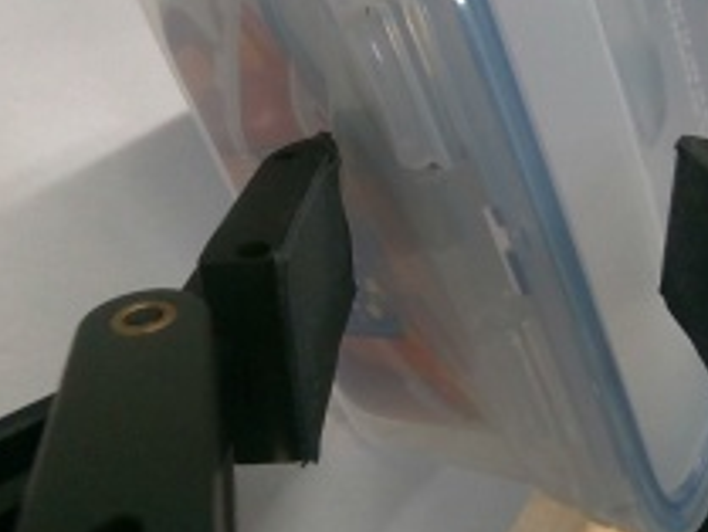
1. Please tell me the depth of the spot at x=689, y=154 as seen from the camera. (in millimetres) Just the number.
96
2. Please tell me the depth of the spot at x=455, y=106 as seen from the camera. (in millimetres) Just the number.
92
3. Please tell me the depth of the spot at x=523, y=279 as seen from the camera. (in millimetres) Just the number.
99
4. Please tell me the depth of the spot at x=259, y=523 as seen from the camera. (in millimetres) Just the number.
143
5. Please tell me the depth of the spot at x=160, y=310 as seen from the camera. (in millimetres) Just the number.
79
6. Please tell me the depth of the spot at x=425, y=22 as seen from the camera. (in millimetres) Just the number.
88
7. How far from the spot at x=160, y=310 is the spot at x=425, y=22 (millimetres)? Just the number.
45
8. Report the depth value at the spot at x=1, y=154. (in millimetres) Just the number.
152
